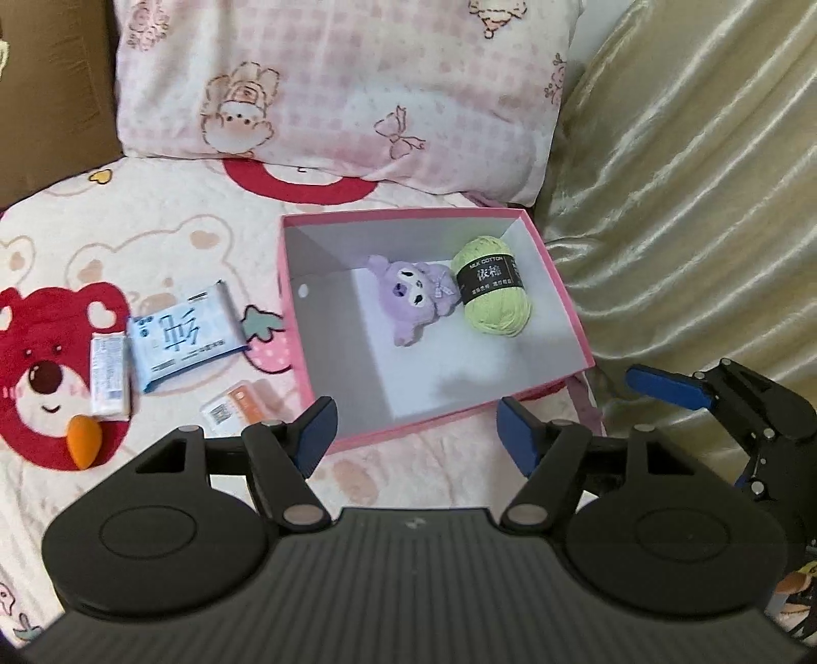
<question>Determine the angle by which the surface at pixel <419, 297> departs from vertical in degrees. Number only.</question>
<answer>77</answer>
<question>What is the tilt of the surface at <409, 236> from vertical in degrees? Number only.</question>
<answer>2</answer>
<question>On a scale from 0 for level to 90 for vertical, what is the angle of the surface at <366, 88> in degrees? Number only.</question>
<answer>65</answer>
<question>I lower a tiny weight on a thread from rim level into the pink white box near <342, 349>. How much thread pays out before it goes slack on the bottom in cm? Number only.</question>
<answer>10.0</answer>
